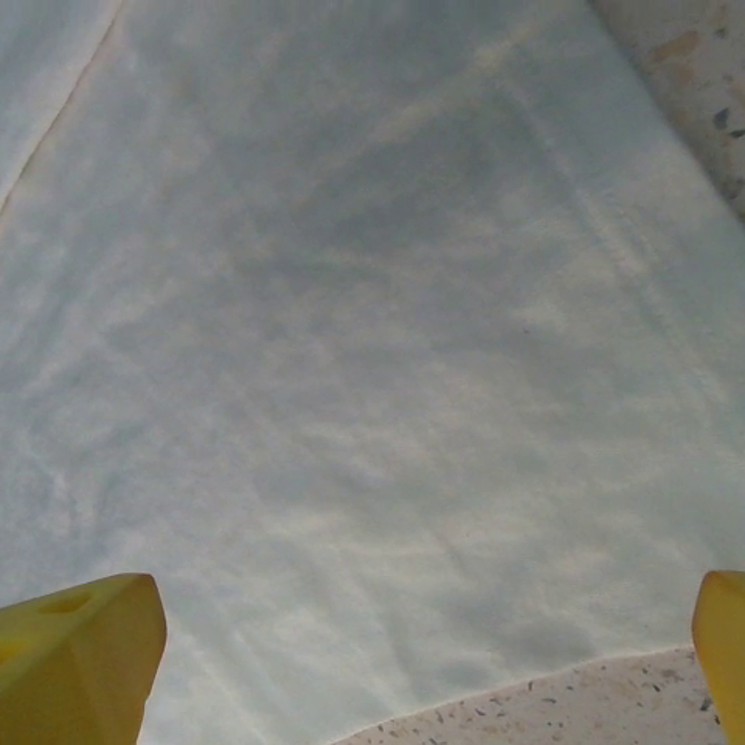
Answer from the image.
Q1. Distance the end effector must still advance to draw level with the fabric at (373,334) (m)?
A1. 0.064 m more.

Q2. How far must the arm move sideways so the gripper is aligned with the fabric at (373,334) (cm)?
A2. Maybe 1.2 cm left.

